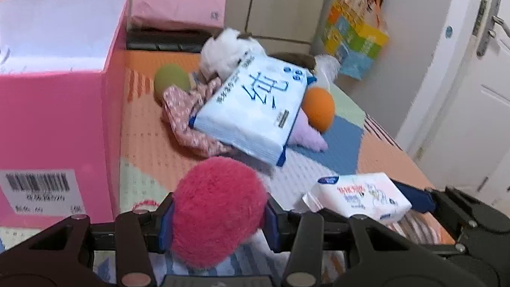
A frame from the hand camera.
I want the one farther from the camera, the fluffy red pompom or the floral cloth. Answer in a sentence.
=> It would be the floral cloth.
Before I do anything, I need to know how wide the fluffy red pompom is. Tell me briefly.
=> About 5.8 centimetres, judging by the image.
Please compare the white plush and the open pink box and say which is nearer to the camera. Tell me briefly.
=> The open pink box.
